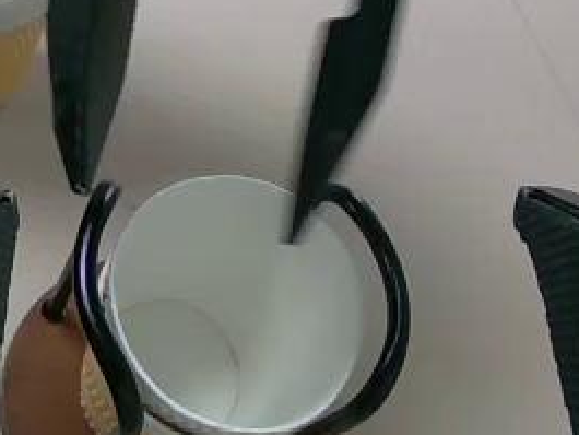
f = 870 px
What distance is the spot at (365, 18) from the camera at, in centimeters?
18.8cm
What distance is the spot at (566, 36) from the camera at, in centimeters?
50.7cm
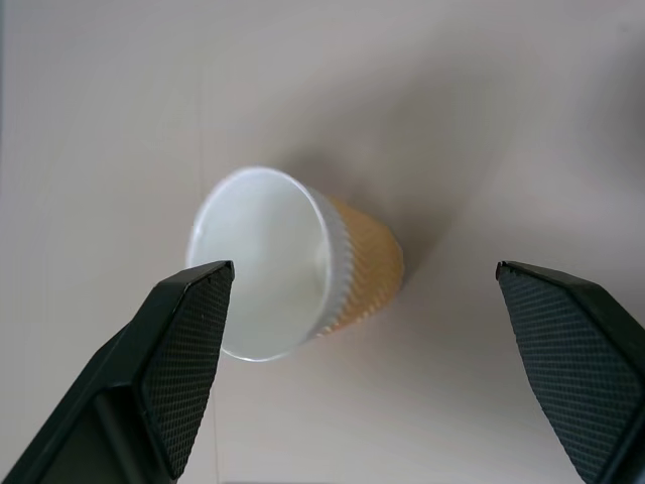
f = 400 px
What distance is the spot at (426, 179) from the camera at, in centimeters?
20.0cm
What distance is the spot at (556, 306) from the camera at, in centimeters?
7.8cm
